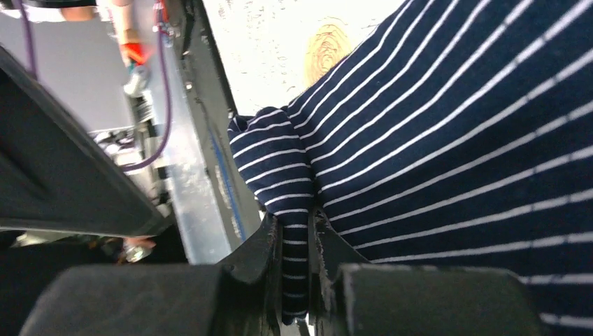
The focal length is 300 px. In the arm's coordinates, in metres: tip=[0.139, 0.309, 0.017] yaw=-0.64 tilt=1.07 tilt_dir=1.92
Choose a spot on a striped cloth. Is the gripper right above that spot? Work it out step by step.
Striped cloth: pixel (433, 140)
Going straight down, the gripper lands at: (315, 203)
Error right in the image ≈ 0.062 m
Error up in the image ≈ 0.047 m
Image right, in the arm's axes = (cos(yaw), sin(yaw)) = (cos(-0.64), sin(-0.64)) = (0.802, -0.597)
Image up, in the arm's axes = (-sin(yaw), cos(yaw)) = (0.597, 0.802)
Move = error right · image right + error up · image up = 0.062 · (0.802, -0.597) + 0.047 · (0.597, 0.802) = (0.078, 0.001) m
New position = tip + move = (0.139, 0.309) + (0.078, 0.001) = (0.217, 0.310) m
Distance to move = √(0.078² + 0.001²) = 0.078 m
Lined up (within 0.02 m)? 0.078 ≥ 0.02, so no
